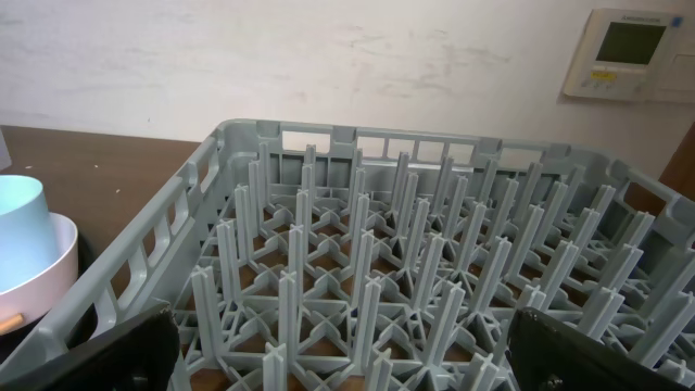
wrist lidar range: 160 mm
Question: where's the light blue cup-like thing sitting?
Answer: it's sitting in the pale pink bowl or cup on the left.

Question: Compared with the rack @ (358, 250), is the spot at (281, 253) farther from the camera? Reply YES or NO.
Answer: YES

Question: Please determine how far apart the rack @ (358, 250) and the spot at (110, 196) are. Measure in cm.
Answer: 36.2 cm

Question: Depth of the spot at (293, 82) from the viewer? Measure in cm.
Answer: 57.6 cm

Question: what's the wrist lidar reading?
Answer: 160 mm

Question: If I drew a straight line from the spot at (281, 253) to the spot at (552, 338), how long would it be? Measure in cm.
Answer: 31.4 cm

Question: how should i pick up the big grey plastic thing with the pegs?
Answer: grip it by the rim on two opposite sides and lift it level.

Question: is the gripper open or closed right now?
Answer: it's open

